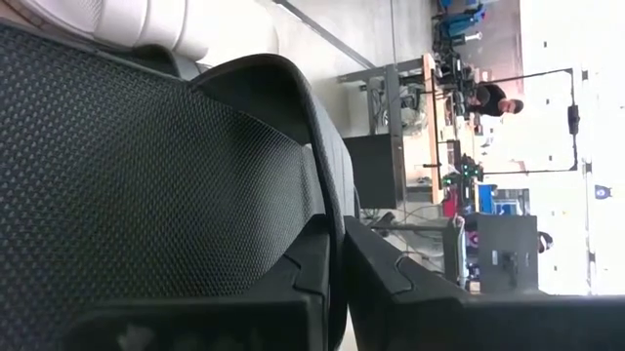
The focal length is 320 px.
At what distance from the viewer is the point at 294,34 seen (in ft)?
7.735

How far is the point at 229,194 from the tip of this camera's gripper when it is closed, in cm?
5.4

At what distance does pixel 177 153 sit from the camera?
0.420 ft

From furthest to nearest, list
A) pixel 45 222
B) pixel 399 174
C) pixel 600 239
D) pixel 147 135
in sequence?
1. pixel 600 239
2. pixel 399 174
3. pixel 147 135
4. pixel 45 222

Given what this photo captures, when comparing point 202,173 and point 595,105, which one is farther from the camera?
point 595,105

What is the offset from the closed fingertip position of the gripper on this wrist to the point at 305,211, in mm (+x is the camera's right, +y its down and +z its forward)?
(-13, 0, 46)

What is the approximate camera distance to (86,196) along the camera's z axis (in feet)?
0.350

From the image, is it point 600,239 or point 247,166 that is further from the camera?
point 600,239

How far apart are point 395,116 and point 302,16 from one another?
1117mm

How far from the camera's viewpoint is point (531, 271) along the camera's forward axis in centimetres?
246.3

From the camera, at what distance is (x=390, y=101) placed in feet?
9.058

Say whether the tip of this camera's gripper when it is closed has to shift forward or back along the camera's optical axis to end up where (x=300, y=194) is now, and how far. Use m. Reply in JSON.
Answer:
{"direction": "forward", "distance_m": 0.047}

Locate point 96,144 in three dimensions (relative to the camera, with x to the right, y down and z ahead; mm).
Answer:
(-76, -10, 111)

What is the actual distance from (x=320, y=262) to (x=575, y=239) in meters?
4.338

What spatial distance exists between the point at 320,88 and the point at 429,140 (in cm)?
100.6

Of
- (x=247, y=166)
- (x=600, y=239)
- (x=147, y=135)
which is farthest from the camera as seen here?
(x=600, y=239)

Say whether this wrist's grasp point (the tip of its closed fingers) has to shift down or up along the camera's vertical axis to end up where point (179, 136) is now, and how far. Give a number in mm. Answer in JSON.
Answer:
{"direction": "up", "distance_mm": 34}

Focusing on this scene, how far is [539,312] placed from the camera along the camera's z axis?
3.6 centimetres

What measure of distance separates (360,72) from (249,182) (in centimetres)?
304.3

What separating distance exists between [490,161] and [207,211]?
414.2cm

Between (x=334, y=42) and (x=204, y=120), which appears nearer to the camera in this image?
(x=204, y=120)

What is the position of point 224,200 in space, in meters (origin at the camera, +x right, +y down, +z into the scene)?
(-0.037, 0.011, 0.135)

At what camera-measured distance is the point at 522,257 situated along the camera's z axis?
97.86 inches

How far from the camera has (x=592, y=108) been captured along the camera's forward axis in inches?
129.93

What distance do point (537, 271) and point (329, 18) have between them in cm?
272.1

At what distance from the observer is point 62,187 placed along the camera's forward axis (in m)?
0.103

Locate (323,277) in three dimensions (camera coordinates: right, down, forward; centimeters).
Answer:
(0.3, 2.2, 6.7)
